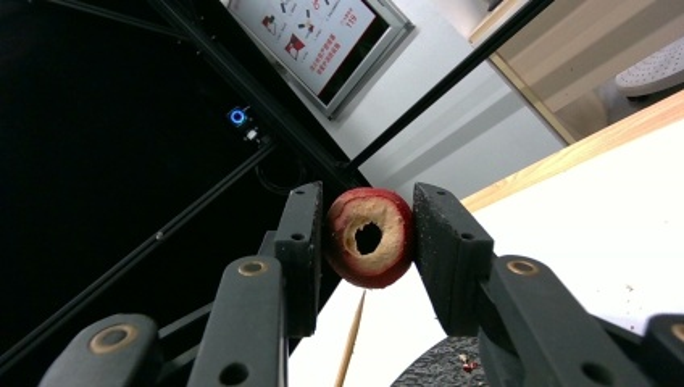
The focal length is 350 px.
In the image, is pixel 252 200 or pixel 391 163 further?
pixel 391 163

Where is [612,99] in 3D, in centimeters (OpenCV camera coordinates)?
(126.4, -44.2, 161.2)

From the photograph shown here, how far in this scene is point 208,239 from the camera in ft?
4.401

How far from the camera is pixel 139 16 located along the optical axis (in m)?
1.506

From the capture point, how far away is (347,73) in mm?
1634

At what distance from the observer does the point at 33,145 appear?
115.3cm

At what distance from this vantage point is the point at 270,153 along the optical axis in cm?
162.1

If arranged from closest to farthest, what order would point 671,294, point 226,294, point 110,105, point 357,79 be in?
point 226,294 → point 671,294 → point 110,105 → point 357,79

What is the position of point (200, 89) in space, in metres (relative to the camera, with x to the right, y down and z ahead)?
(-0.646, -0.486, 1.616)

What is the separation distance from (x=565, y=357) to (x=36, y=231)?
142.6 centimetres

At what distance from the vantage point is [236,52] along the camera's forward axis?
1607 millimetres

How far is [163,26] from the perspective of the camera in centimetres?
154.9

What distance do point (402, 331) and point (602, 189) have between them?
21.9cm

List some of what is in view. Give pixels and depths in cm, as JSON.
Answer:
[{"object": "poster", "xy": [321, 39], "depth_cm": 160.6}]

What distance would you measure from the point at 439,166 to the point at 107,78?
1.440 m

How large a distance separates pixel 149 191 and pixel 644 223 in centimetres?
140.1

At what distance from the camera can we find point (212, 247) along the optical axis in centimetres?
133.5

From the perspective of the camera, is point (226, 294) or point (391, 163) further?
point (391, 163)
